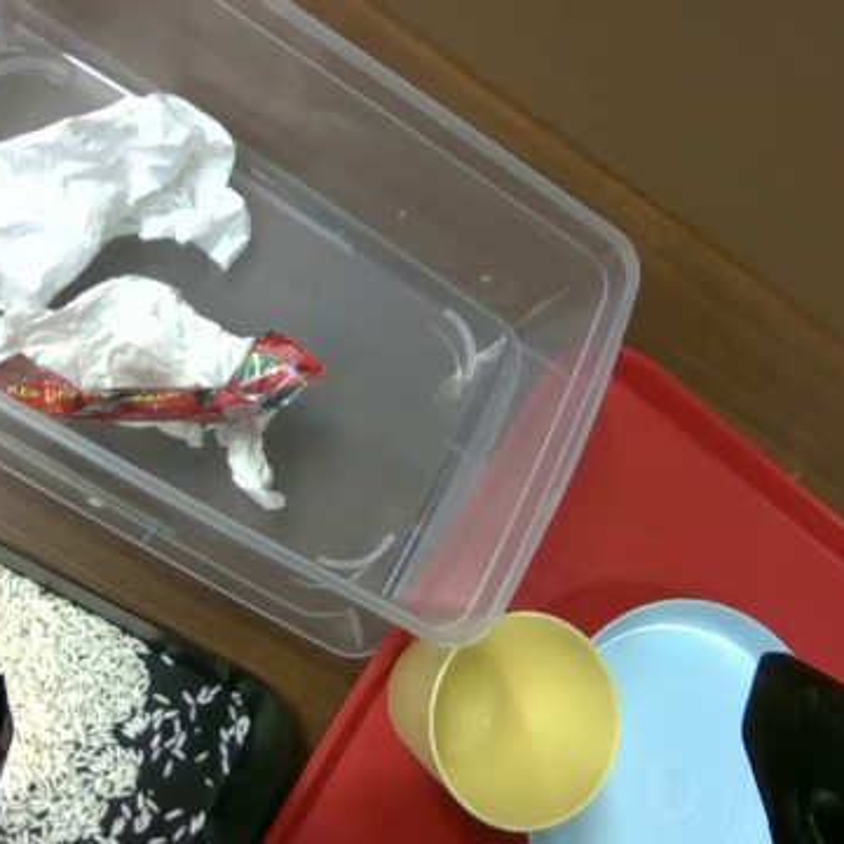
Hit the red tray at (688,523) sideways toward the nearest side edge of the frame. Which way is that, right or left?
right

To back off from the red shiny wrapper at (280,366), should the gripper head right or left in the camera's view?
right

